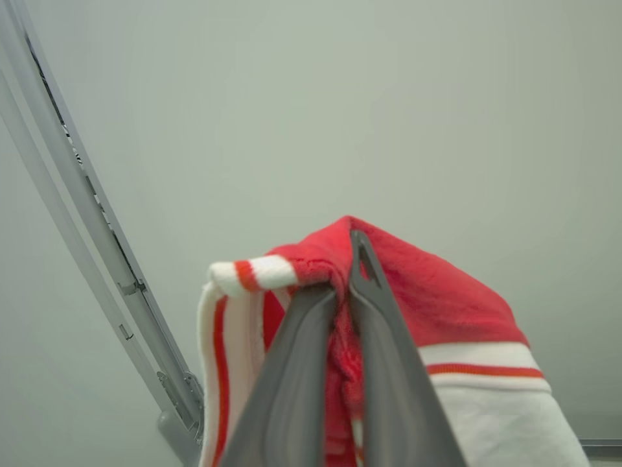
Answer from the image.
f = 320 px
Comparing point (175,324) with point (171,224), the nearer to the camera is point (171,224).
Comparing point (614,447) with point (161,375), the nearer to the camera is point (614,447).
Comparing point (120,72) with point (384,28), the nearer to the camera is point (384,28).
